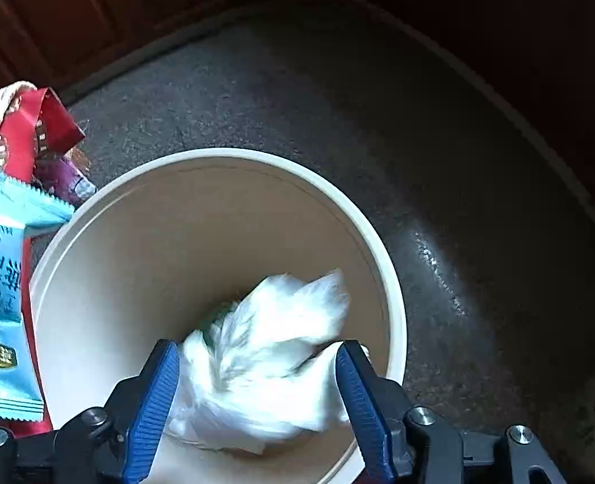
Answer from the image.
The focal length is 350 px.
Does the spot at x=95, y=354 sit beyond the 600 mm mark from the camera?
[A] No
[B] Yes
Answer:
A
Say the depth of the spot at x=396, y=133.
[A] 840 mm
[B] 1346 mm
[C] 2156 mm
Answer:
A
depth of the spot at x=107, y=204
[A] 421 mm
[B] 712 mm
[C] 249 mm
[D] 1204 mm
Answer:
C
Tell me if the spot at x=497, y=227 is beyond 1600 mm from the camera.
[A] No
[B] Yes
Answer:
A
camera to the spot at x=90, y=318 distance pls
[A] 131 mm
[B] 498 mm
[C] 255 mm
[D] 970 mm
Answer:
C
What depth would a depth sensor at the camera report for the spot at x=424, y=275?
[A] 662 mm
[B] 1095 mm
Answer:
A
